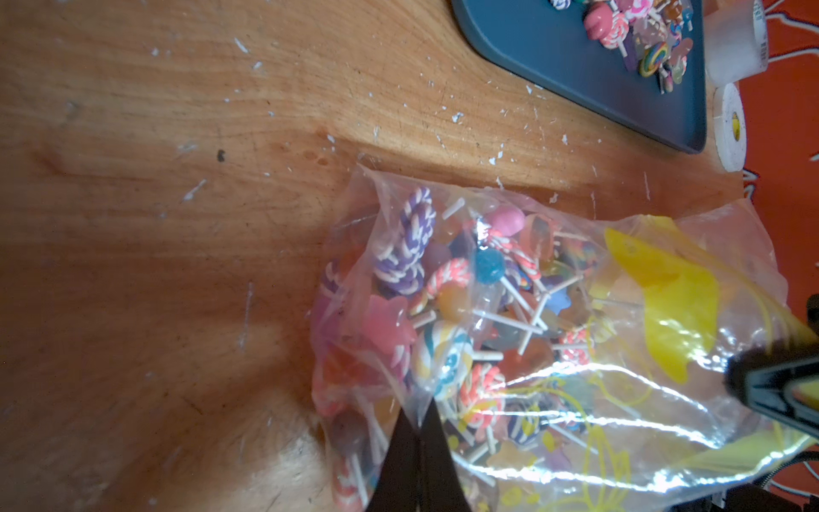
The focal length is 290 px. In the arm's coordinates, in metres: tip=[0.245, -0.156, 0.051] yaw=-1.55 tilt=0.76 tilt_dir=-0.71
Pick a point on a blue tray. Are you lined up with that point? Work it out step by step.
Blue tray: at (527, 36)
Going straight down, the gripper lands at: (368, 374)
Error right in the picture: about 0.103 m
Error up in the picture: about 0.182 m
Picture right, in the arm's axes = (cos(yaw), sin(yaw)) = (cos(-1.55), sin(-1.55)) = (0.021, -1.000)
Picture up, in the arm's axes = (-sin(yaw), cos(yaw)) = (1.000, 0.021)
Move = error right * picture right + error up * picture up = 0.103 * (0.021, -1.000) + 0.182 * (1.000, 0.021) = (0.184, -0.099) m
New position = tip + move = (0.245, -0.156) + (0.184, -0.099) = (0.429, -0.255) m
Length of the move = sqrt(0.184^2 + (-0.099)^2) = 0.209 m
Lined up (within 0.02 m)? 0.209 >= 0.02, so no
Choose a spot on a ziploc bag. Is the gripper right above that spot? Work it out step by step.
Ziploc bag: at (567, 329)
Going straight down, the gripper lands at: (368, 374)
Error right in the picture: about 0.064 m
Error up in the picture: about 0.020 m
Picture right, in the arm's axes = (cos(yaw), sin(yaw)) = (cos(-1.55), sin(-1.55)) = (0.021, -1.000)
Picture up, in the arm's axes = (-sin(yaw), cos(yaw)) = (1.000, 0.021)
Move = error right * picture right + error up * picture up = 0.064 * (0.021, -1.000) + 0.020 * (1.000, 0.021) = (0.021, -0.064) m
New position = tip + move = (0.245, -0.156) + (0.021, -0.064) = (0.266, -0.220) m
Length of the move = sqrt(0.021^2 + (-0.064)^2) = 0.067 m
Lined up (within 0.02 m)? 0.067 >= 0.02, so no
